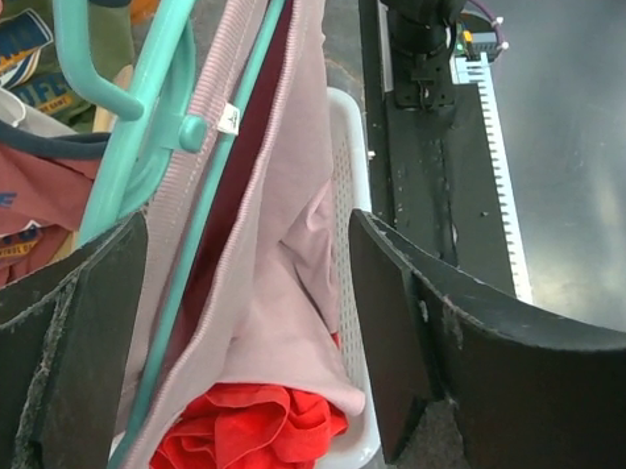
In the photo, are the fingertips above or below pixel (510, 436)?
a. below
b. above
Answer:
b. above
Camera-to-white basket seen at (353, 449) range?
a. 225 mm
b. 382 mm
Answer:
b. 382 mm
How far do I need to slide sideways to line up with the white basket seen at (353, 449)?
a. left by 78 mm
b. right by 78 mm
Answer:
b. right by 78 mm
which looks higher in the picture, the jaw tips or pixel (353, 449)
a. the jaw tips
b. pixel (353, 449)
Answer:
a. the jaw tips
